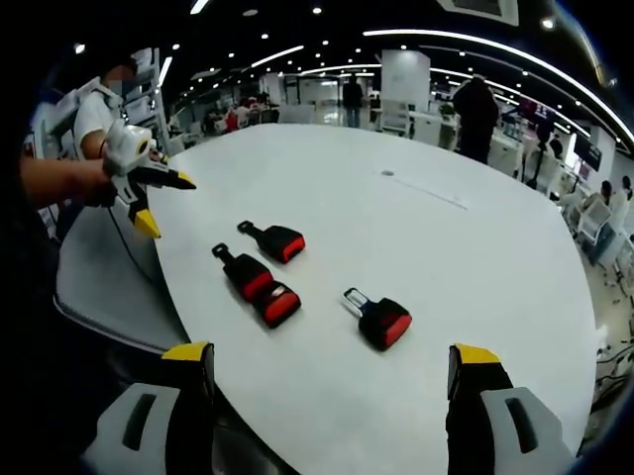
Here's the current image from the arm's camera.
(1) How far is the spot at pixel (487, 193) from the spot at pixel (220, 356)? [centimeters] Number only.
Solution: 78
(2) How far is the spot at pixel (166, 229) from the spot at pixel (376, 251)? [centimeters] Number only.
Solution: 50
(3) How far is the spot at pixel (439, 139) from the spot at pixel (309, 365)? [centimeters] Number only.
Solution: 323
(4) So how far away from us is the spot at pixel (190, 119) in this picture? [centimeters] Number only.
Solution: 401
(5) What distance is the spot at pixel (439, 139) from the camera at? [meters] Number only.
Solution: 2.41
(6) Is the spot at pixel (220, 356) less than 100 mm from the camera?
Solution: no
